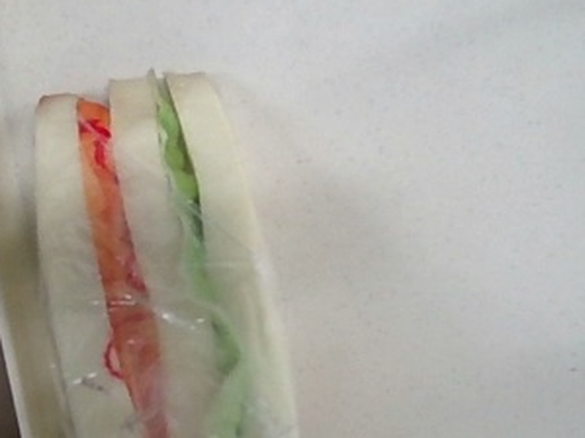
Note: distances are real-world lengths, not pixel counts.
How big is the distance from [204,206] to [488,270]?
0.097 m

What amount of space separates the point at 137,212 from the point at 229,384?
0.043 m

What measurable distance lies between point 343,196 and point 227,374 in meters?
0.083

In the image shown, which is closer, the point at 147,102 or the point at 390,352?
the point at 147,102

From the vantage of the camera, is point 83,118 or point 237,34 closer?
point 83,118

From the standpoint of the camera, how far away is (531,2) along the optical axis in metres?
0.210

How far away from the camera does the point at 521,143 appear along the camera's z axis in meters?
0.216

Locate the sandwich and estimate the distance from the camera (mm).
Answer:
(161, 407), 141 mm

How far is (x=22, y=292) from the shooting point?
209mm

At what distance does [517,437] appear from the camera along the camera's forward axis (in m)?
0.230

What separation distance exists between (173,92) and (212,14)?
0.103 feet

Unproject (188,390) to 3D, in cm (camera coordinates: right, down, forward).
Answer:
(-2.0, 3.3, 14.3)

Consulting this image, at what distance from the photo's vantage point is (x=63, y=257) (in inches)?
6.12

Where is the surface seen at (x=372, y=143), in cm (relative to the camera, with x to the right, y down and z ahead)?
(2.1, -2.0, 21.3)

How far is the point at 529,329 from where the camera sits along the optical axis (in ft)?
0.738

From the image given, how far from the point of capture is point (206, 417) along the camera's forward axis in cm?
14.0

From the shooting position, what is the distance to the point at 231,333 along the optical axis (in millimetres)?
149

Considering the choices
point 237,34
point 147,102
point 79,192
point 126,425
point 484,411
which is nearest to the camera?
point 126,425
